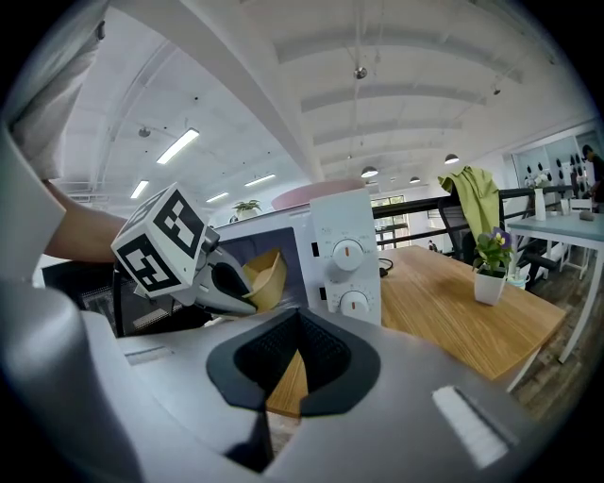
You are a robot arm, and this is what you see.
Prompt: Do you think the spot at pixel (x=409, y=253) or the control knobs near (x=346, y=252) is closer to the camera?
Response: The control knobs near (x=346, y=252) is closest.

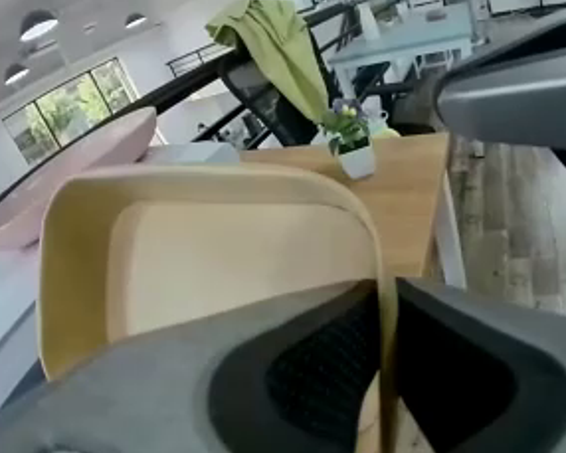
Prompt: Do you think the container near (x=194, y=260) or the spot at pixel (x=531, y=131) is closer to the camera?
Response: The spot at pixel (x=531, y=131) is closest.

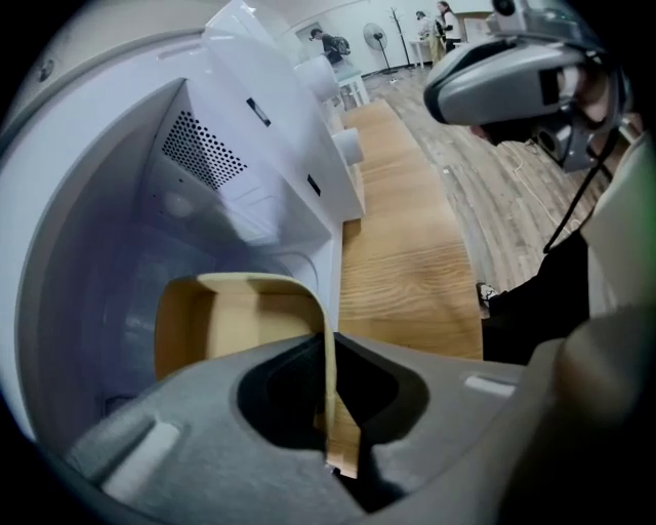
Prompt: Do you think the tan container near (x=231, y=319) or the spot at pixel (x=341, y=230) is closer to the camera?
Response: The tan container near (x=231, y=319) is closest.

